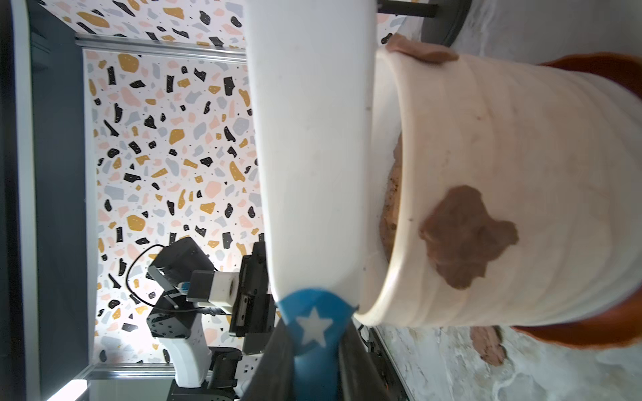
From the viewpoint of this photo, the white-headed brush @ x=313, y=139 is 5.6 centimetres away.
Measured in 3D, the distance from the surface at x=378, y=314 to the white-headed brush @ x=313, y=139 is 11.3 centimetres.
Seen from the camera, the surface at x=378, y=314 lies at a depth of 13.0 centimetres.
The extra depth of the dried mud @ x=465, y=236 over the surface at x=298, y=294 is 3.4 centimetres.
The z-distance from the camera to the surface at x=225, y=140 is 78.9 centimetres.
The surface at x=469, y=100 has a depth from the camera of 10.7 centimetres.
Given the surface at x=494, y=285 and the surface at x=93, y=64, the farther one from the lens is the surface at x=93, y=64.
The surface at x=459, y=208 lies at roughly 9.9 centimetres from the camera.
